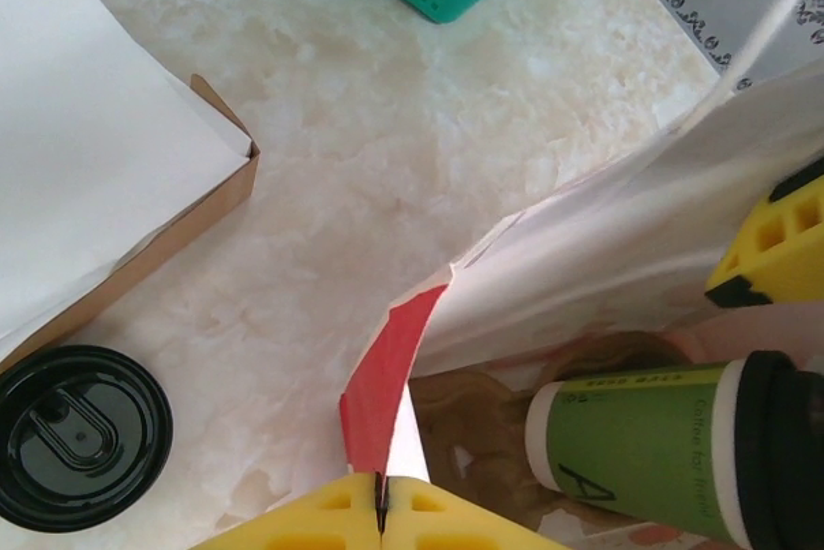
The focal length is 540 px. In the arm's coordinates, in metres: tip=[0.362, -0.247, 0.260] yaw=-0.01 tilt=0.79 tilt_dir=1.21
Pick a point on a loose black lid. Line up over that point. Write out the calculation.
Loose black lid: pixel (68, 434)
Going straight down, the gripper lands at: (244, 471)
Gap right in the picture ≈ -0.092 m
Gap up in the picture ≈ 0.017 m
Picture right, in the arm's axes = (cos(yaw), sin(yaw)) = (cos(-0.01), sin(-0.01)) = (1.000, -0.010)
Picture up, in the arm's axes = (-sin(yaw), cos(yaw)) = (0.010, 1.000)
Move = gap right × picture right + gap up × picture up = -0.092 × (1.000, -0.010) + 0.017 × (0.010, 1.000) = (-0.092, 0.018) m
Goal = tip + move = (0.362, -0.247) + (-0.092, 0.018) = (0.270, -0.229) m
Distance to move = √((-0.092)² + 0.018²) = 0.094 m
Already lined up (within 0.02 m)? 0.094 ≥ 0.02, so no
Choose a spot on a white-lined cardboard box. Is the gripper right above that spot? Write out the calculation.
White-lined cardboard box: pixel (74, 182)
Going straight down, the gripper lands at: (244, 471)
Gap right in the picture ≈ -0.104 m
Gap up in the picture ≈ 0.145 m
Picture right, in the arm's axes = (cos(yaw), sin(yaw)) = (cos(-0.01), sin(-0.01)) = (1.000, -0.010)
Picture up, in the arm's axes = (-sin(yaw), cos(yaw)) = (0.010, 1.000)
Move = gap right × picture right + gap up × picture up = -0.104 × (1.000, -0.010) + 0.145 × (0.010, 1.000) = (-0.103, 0.146) m
Goal = tip + move = (0.362, -0.247) + (-0.103, 0.146) = (0.259, -0.101) m
Distance to move = √((-0.103)² + 0.146²) = 0.179 m
Lined up (within 0.02 m)? 0.179 ≥ 0.02, so no
